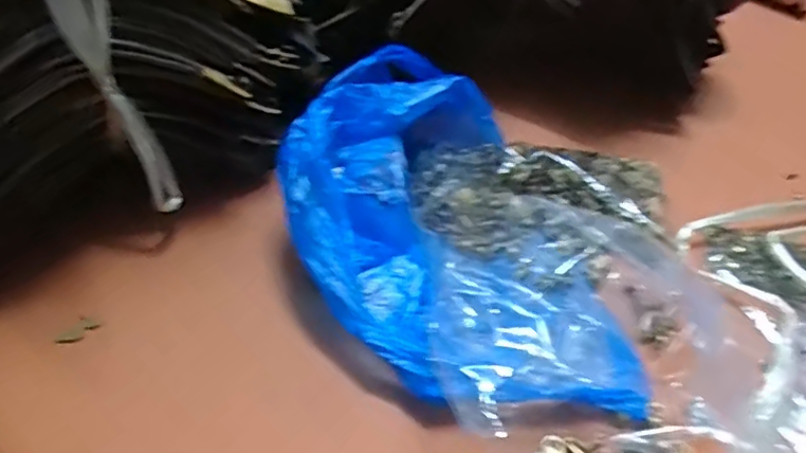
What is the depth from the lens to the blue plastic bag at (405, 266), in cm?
35.6
